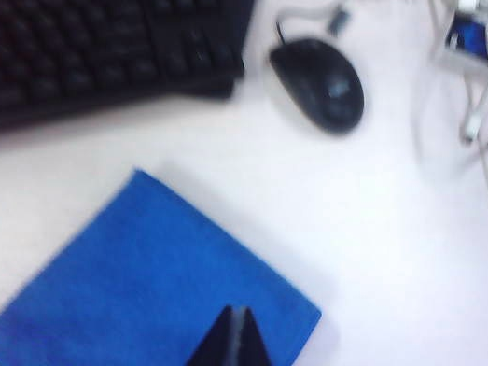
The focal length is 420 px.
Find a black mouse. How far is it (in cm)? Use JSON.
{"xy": [319, 85], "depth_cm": 35.9}
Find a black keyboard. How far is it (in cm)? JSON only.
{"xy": [94, 11], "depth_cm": 34.8}
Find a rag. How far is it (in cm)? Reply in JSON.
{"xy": [150, 283], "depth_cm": 28.7}
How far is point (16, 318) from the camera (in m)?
0.269
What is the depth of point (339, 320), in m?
0.307
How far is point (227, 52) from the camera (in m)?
0.356
